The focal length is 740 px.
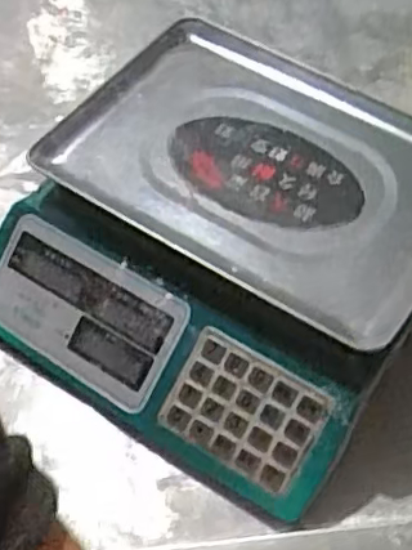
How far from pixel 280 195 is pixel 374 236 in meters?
0.084

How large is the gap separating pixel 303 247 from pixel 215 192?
0.088 meters

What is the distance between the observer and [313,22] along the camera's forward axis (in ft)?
2.974

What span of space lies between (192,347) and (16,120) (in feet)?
1.236

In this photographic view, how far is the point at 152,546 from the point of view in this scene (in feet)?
1.774

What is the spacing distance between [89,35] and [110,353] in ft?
1.527

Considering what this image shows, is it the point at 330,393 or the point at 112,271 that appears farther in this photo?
the point at 112,271

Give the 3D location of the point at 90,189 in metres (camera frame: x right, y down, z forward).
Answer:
(-0.093, -0.068, 0.608)

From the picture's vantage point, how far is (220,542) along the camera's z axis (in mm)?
536

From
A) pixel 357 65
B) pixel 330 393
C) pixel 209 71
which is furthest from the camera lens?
pixel 357 65

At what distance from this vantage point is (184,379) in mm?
571

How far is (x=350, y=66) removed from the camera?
867 millimetres

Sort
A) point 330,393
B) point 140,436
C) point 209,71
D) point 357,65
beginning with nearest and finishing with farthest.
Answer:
point 330,393 → point 140,436 → point 209,71 → point 357,65

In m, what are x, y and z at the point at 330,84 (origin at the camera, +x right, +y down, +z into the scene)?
(0.116, -0.176, 0.700)

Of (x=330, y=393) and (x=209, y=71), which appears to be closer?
(x=330, y=393)

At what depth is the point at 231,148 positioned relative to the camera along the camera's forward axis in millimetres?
645

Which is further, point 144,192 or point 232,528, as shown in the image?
point 144,192

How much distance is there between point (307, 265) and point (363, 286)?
0.157ft

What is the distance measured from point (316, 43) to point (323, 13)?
0.136 feet

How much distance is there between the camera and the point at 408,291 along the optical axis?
1.768ft

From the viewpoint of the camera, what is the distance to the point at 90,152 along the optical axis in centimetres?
64.2

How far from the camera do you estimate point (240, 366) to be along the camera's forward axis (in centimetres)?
55.7

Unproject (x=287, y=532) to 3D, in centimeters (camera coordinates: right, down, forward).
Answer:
(6.1, 19.2, 53.6)
